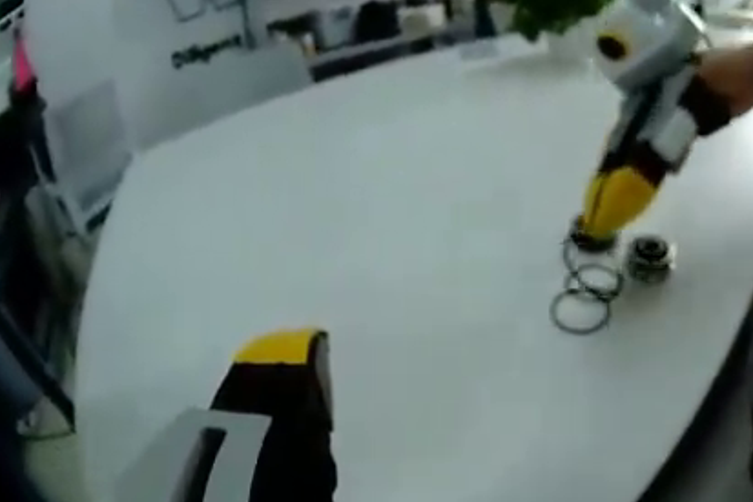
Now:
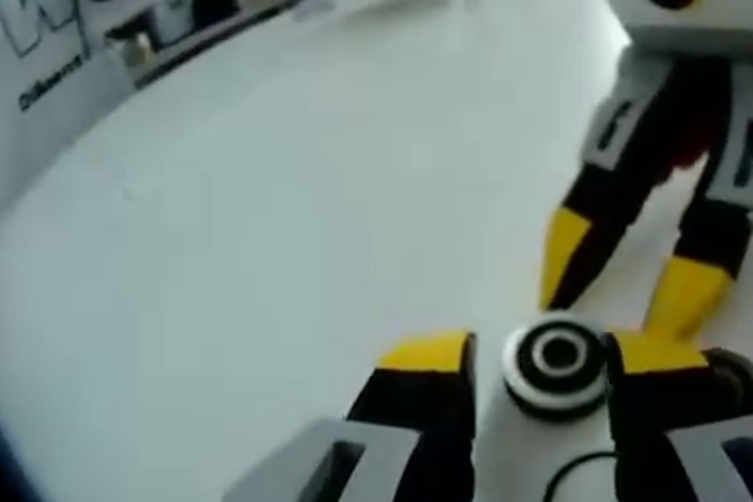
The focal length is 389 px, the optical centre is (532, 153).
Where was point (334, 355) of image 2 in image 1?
[496, 220]
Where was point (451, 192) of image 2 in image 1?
[566, 173]
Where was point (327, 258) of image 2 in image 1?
[498, 188]
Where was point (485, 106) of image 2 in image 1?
[595, 138]
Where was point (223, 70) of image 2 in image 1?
[406, 83]
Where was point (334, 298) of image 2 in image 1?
[500, 202]
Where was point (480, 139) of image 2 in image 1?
[587, 153]
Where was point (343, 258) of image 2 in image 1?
[506, 189]
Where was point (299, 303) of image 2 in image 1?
[481, 202]
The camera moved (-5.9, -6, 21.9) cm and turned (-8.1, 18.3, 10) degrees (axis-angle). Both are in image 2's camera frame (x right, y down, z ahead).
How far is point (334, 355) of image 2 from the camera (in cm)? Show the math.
Match in image 1: (496, 220)
Lens distortion: too large to triangulate
Depth ≈ 13.9 cm
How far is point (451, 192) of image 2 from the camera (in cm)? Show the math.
Match in image 1: (566, 173)
Lens distortion: small
Without the rotation = (566, 173) rotated by (8.1, -18.3, -10) degrees = (438, 122)
Parallax in y = 122 - 192 = -70 px
Pixels from centre = 122 - 153 = -31 px
Depth = (focal length * move down - pixels from centre * move ahead) / parallax = (389 * (-6) - (-31) * 21.9) / (-70) = (-2334 - (-678.9)) / (-70) = -1655.1 / (-70) = 23.6 cm
